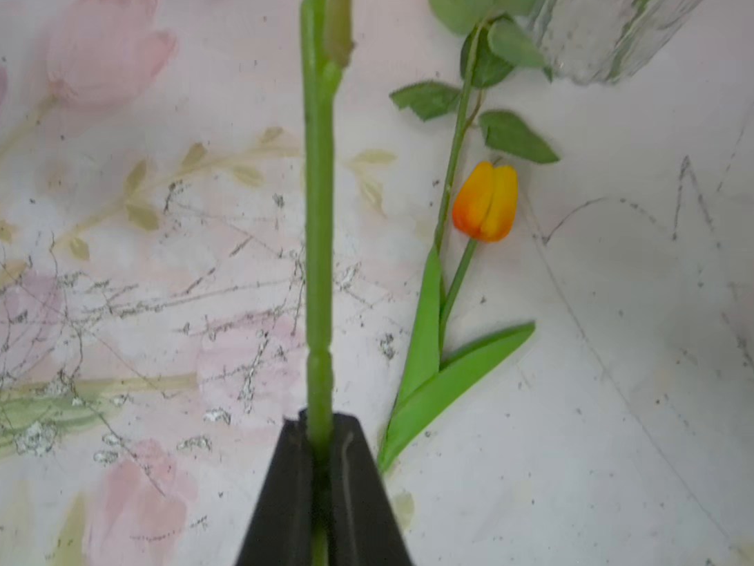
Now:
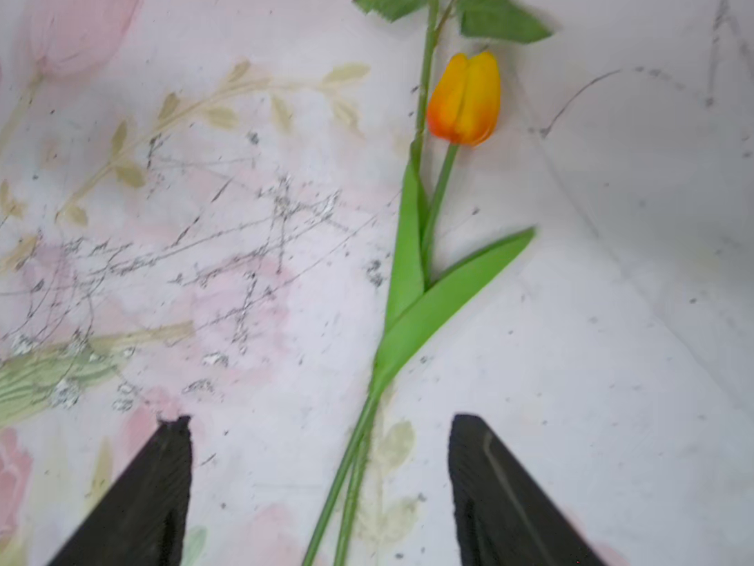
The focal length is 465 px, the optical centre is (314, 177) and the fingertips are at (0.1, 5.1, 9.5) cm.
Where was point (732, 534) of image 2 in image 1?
out of view
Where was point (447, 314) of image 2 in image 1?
[456, 394]
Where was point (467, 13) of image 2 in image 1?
[491, 128]
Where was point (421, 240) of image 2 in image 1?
[440, 323]
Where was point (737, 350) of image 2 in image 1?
[690, 447]
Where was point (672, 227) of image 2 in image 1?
[643, 336]
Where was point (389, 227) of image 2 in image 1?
[405, 304]
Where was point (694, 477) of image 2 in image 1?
[654, 558]
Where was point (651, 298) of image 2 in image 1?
[625, 395]
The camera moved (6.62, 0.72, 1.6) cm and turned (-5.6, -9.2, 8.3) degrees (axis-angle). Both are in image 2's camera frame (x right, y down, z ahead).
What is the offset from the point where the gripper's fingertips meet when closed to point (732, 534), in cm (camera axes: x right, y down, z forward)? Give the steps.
Same point in image 1: out of view, so can't triangulate
Estimated depth ≈ 19.3 cm
Right of the camera ≈ 17.4 cm
Down from the camera ≈ 13.9 cm
Offset = (right, down, depth) - fingertips = (17.4, 13.9, 19.3) - (0.1, 5.1, 9.5) = (17.3, 8.8, 9.8) cm
Between the fingers? no
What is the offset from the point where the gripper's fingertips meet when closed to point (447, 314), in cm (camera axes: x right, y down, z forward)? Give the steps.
Same point in image 1: (456, 394)
Lens distortion: small
With the camera's turn undone = (456, 394) rotated by (5.6, 9.2, -8.3) degrees = (563, 325)
Parallax in x = 563 - 447 = 116 px
Pixels from centre = 563 - 314 = 249 px
Depth = (focal length · move right - pixels from centre · move ahead) / parallax = (465 · 6.62 - 249 · 1.6) / 116 = (3078.3 - 398.4) / 116 = 2679.9 / 116 = 23.1 cm
Right of the camera ≈ 6.6 cm
Down from the camera ≈ 6.3 cm
Offset = (right, down, depth) - fingertips = (6.6, 6.3, 23.1) - (0.1, 5.1, 9.5) = (6.5, 1.2, 13.6) cm
Between the fingers? no
